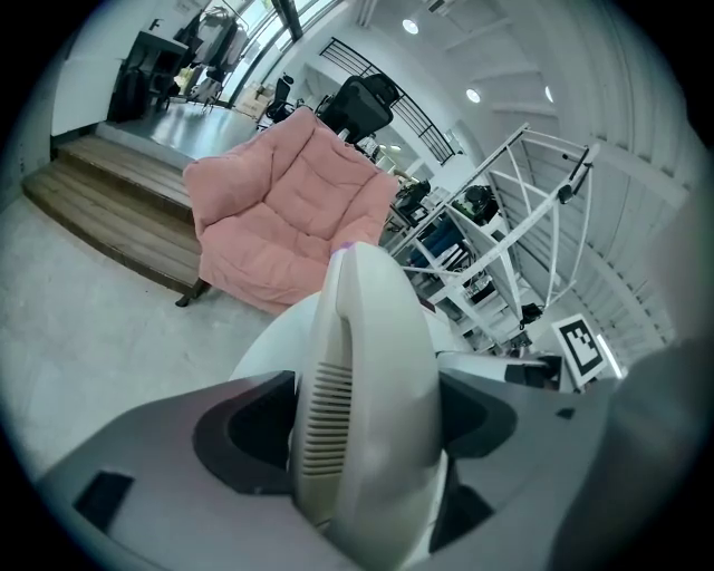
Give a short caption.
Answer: A gripper holds a pale, vented object in front of a padded pink armchair beside wooden steps in a bright, high-ceilinged workspace.
Need depth of the pink armchair @ (x=286, y=213) from the camera.
Answer: 660 mm.
Depth of point (x=258, y=259) from the viewer?
Answer: 443 mm.
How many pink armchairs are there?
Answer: There is one pink armchair.
Please report the distance between the lens and point (x=262, y=214).
Answer: 558 mm.
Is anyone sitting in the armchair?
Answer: No, it's empty.
How far from the pink armchair @ (x=286, y=213) is point (x=377, y=205)?
Answer: 414 mm.
